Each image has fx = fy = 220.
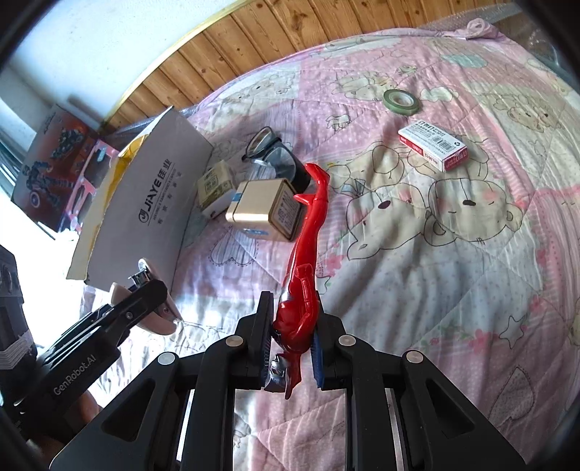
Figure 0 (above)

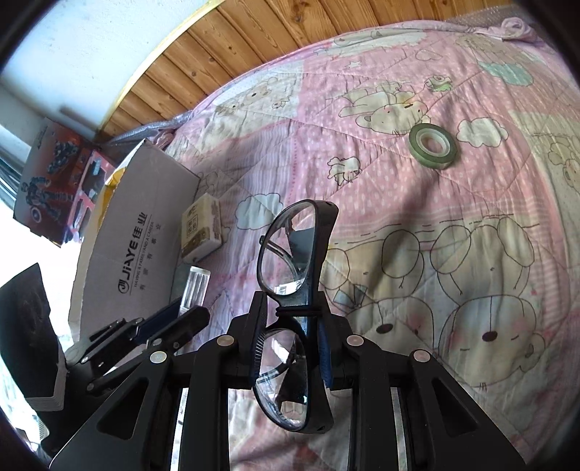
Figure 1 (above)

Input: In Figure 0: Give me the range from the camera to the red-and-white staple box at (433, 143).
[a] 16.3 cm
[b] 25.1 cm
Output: [a] 16.3 cm
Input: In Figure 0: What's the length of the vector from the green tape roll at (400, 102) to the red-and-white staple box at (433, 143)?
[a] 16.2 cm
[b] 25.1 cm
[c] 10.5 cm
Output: [c] 10.5 cm
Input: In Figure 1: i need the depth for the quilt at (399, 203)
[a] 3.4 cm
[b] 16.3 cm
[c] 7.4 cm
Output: [b] 16.3 cm
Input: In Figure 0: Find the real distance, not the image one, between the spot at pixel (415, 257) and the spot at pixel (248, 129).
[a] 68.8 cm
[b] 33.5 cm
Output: [b] 33.5 cm
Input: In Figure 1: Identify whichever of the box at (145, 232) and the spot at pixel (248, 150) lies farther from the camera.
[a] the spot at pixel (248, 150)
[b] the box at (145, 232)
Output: [a] the spot at pixel (248, 150)
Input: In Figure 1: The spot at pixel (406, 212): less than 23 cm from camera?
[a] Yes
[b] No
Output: [a] Yes
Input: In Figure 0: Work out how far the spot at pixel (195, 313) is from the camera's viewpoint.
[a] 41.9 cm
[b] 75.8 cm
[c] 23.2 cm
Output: [c] 23.2 cm
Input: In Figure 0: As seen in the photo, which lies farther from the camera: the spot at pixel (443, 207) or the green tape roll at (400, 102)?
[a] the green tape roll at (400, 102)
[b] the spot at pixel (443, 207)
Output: [a] the green tape roll at (400, 102)
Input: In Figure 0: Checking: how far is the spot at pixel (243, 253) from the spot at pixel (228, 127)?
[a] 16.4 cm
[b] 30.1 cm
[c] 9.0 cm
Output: [b] 30.1 cm
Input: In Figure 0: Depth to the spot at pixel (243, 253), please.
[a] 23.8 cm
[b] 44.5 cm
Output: [a] 23.8 cm
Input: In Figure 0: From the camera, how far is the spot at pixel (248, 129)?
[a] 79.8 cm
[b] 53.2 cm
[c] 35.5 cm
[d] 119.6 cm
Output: [c] 35.5 cm
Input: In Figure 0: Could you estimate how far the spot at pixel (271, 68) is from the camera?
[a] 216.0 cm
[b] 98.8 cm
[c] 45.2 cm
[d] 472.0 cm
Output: [c] 45.2 cm
